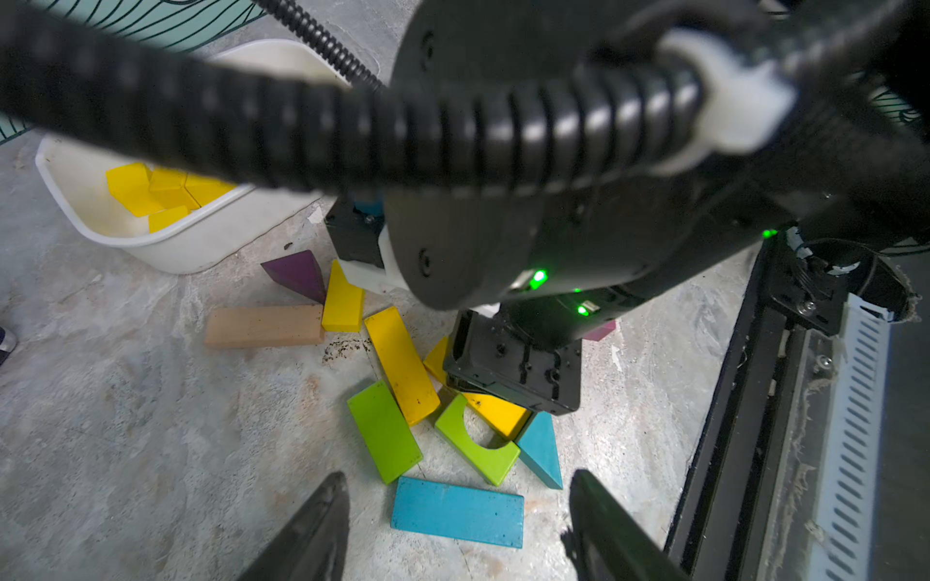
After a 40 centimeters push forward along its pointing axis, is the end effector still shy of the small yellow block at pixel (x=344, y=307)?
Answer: no
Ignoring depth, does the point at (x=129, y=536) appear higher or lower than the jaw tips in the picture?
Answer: The point at (x=129, y=536) is lower in the picture.
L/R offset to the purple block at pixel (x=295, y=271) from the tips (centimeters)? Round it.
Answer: Just about 14 centimeters to the left.
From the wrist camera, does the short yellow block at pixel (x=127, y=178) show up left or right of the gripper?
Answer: Left, that's it.
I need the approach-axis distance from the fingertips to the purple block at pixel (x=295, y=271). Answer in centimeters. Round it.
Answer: 19 centimeters in the pointing direction.
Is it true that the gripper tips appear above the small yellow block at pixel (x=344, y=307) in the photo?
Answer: No.
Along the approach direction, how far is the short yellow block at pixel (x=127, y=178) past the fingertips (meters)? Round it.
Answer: 0.24 meters in the pointing direction.
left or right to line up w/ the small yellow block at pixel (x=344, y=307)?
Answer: Confirmed: left.
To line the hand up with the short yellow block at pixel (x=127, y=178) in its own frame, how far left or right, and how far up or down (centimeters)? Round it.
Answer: To line the gripper up with the short yellow block at pixel (x=127, y=178) in its own frame, it should move 30 centimeters to the left and 4 centimeters up.
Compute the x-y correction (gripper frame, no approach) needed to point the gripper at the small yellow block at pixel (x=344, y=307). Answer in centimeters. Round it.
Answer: Go 10 centimeters to the left and 5 centimeters down.
